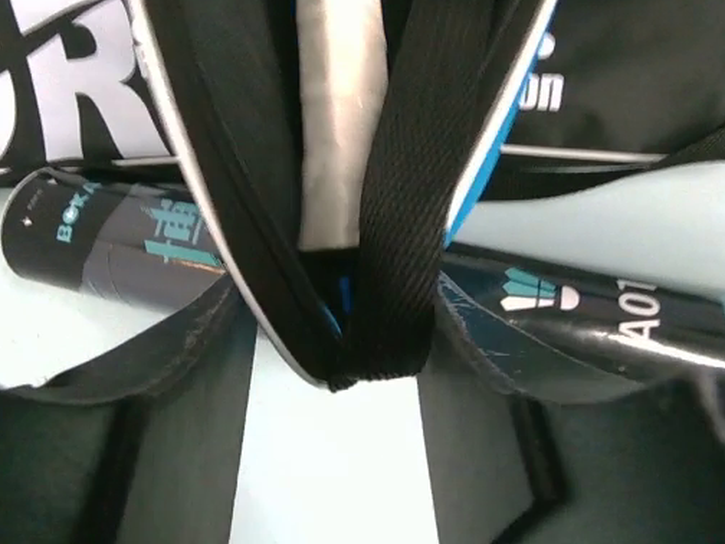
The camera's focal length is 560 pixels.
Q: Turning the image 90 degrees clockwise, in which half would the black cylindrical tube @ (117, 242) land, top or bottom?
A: Top
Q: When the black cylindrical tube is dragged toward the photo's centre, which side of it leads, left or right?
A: Right
